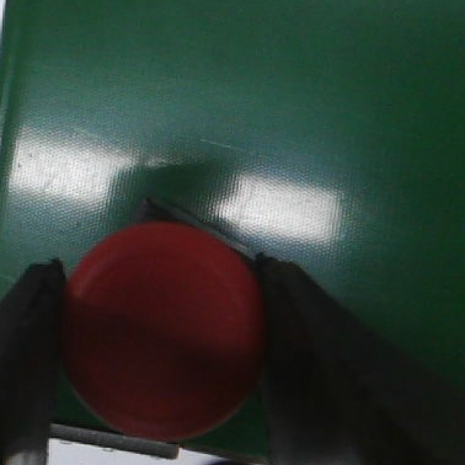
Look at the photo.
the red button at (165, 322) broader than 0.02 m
Yes.
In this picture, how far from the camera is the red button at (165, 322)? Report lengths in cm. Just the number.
11.1
